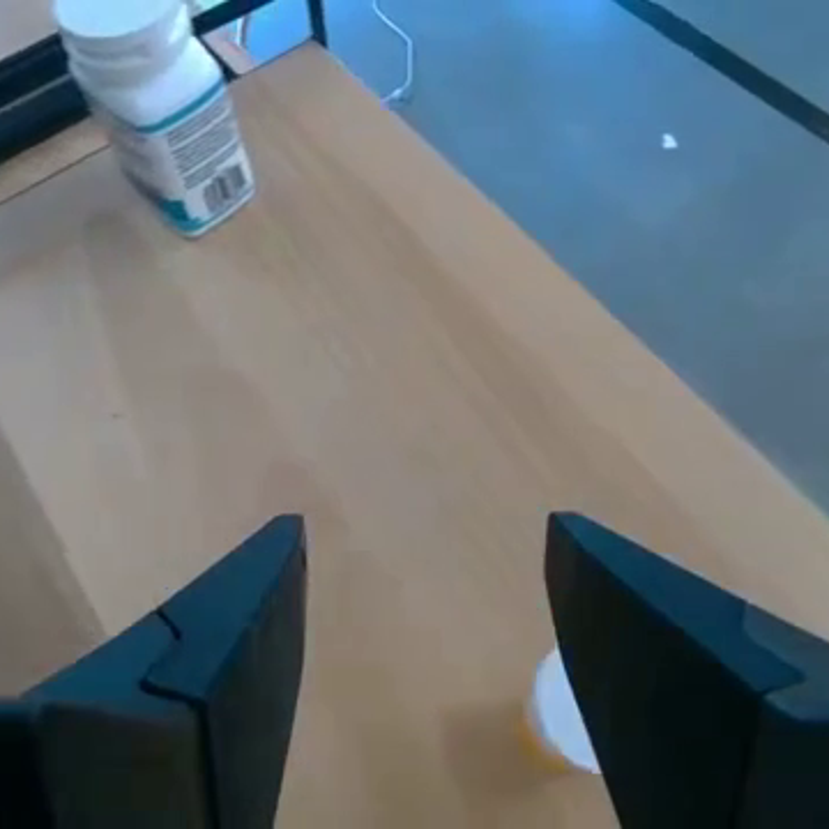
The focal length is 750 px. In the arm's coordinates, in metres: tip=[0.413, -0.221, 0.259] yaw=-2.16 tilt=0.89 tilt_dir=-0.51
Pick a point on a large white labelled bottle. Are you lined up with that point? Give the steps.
Large white labelled bottle: at (162, 116)
Spot straight below the gripper: (443, 686)
Error right in the image ≈ -0.083 m
Error up in the image ≈ 0.169 m
Image right, in the arm's axes = (cos(yaw), sin(yaw)) = (cos(-2.16), sin(-2.16)) = (-0.556, -0.831)
Image up, in the arm's axes = (-sin(yaw), cos(yaw)) = (0.831, -0.556)
Move = error right × image right + error up × image up = -0.083 × (-0.556, -0.831) + 0.169 × (0.831, -0.556) = (0.187, -0.025) m
New position = tip + move = (0.413, -0.221) + (0.187, -0.025) = (0.600, -0.246) m
Distance to move = √(0.187² + (-0.025)²) = 0.189 m
Lined up (within 0.02 m)? 0.189 ≥ 0.02, so no
